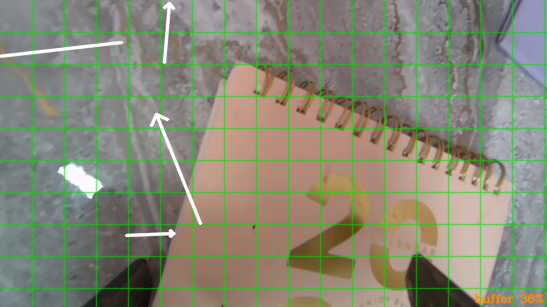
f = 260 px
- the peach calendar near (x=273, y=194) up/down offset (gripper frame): 2.3 centimetres up
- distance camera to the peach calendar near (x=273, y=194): 9.4 centimetres
